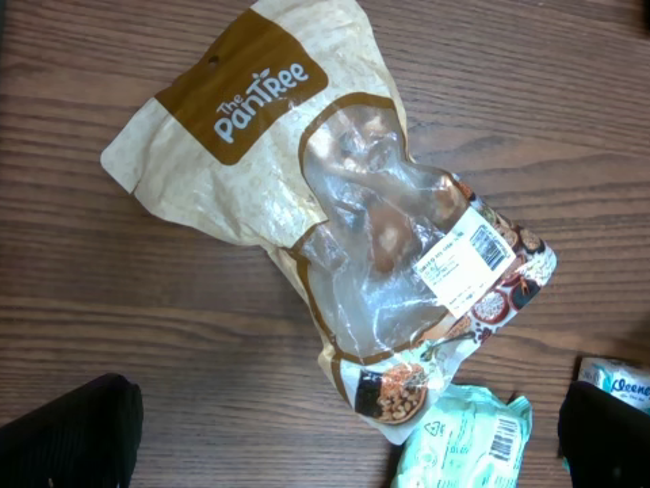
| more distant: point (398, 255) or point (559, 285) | point (559, 285) |
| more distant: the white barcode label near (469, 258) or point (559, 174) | point (559, 174) |
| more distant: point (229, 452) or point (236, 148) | point (229, 452) |
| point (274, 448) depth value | 10.3 inches |
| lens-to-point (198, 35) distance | 9.5 inches |
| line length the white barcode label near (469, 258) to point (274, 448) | 6.3 inches |
